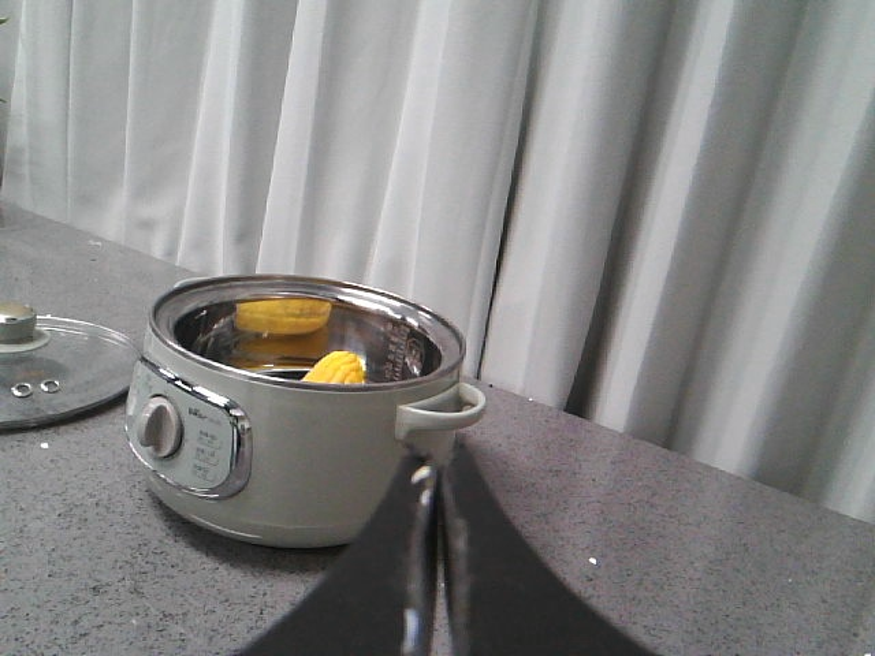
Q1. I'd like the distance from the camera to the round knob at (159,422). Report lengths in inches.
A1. Around 17.0 inches

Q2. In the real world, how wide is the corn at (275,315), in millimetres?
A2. Around 33 millimetres

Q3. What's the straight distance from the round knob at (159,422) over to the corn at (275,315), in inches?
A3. Around 7.7 inches

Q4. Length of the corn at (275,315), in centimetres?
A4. Around 8.4 centimetres

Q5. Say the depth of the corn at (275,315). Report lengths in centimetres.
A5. Around 61.4 centimetres

